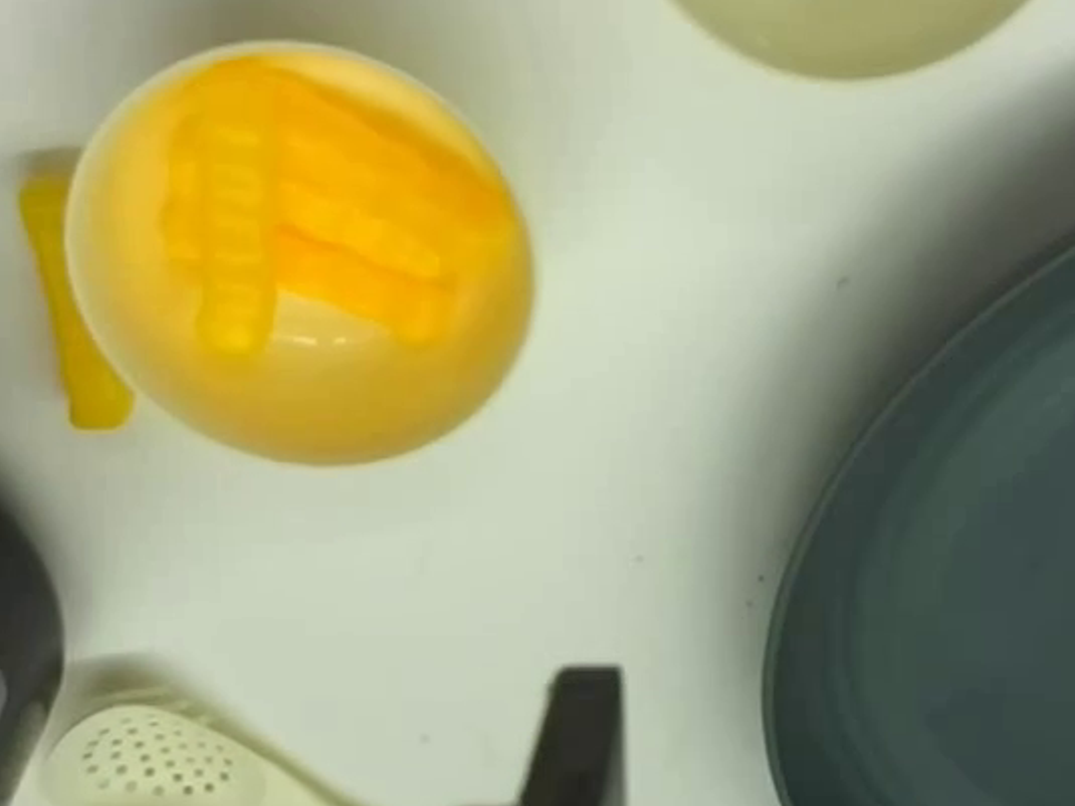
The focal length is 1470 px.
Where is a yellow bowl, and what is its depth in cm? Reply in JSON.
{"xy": [326, 364], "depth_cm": 29.3}
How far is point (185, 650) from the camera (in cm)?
34.9
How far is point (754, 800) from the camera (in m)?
0.394
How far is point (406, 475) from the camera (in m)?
0.330
